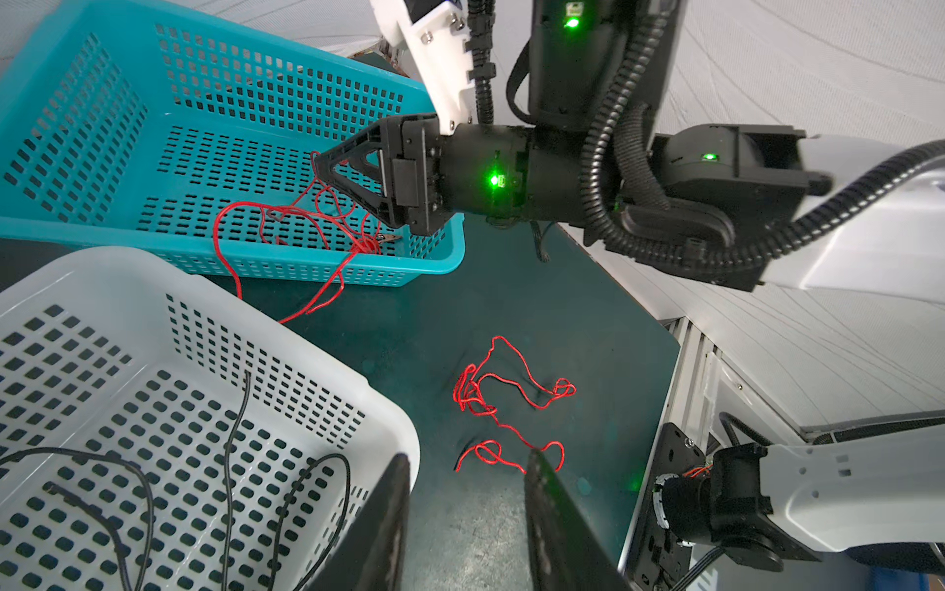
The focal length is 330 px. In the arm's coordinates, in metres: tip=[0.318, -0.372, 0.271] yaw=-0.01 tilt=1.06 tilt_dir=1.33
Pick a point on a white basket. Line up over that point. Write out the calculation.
White basket: pixel (129, 345)
Going straight down, the gripper lands at: (359, 492)
Gap right in the picture ≈ -0.190 m
Gap up in the picture ≈ 0.089 m
Picture right, in the arm's axes = (cos(yaw), sin(yaw)) = (cos(-0.01), sin(-0.01)) = (1.000, -0.010)
Picture up, in the arm's axes = (-sin(yaw), cos(yaw)) = (0.010, 1.000)
Move = gap right × picture right + gap up × picture up = -0.190 × (1.000, -0.010) + 0.089 × (0.010, 1.000) = (-0.189, 0.091) m
Goal = tip + move = (0.318, -0.372) + (-0.189, 0.091) = (0.129, -0.281) m
Length of the move = √((-0.189)² + 0.091²) = 0.210 m
Lined up before moving (within 0.02 m)? 0.210 ≥ 0.02, so no
